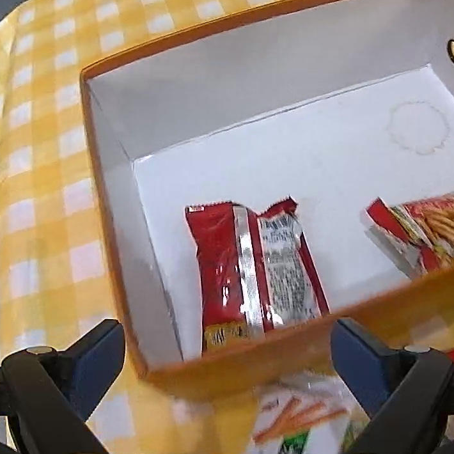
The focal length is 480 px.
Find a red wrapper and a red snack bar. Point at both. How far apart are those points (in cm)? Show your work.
Red wrapper: at (259, 279), depth ≈ 30.3 cm
Red snack bar: at (433, 233), depth ≈ 27.6 cm
Gap in the image plane ≈ 11.1 cm
Depth gap = 30.3 - 27.6 = 2.7 cm
Distance = sqrt(gap in the image plane^2 + depth gap^2) = sqrt(11.1^2 + 2.7^2) = 11.4 cm
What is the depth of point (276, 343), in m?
0.205
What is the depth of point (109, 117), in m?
0.343
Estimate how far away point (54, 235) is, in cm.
37.4
